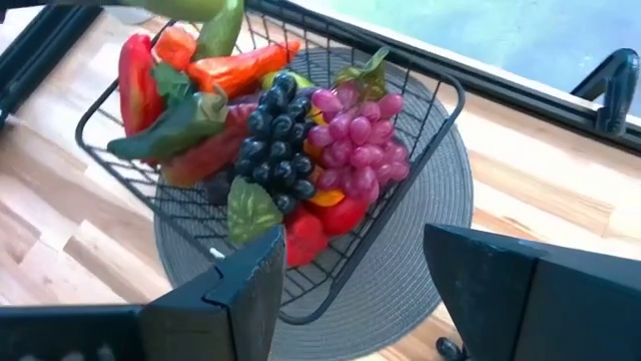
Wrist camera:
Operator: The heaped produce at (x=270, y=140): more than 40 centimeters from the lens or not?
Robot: No.
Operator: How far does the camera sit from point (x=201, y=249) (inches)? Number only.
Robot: 9.6
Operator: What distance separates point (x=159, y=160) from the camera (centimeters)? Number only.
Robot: 31.2
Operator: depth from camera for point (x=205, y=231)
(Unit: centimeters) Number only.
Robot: 38.0
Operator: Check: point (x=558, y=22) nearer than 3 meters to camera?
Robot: Yes.
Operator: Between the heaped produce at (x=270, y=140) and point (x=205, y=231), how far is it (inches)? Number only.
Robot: 7.2
